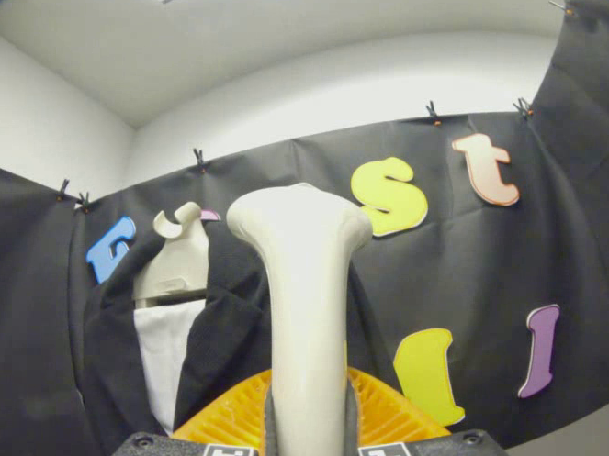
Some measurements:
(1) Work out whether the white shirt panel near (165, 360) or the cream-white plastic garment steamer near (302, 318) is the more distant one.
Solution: the white shirt panel
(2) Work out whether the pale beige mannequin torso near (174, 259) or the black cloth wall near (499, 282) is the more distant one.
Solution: the black cloth wall
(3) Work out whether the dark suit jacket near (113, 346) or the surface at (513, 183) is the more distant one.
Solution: the surface at (513, 183)
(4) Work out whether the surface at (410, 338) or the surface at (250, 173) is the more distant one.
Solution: the surface at (250, 173)
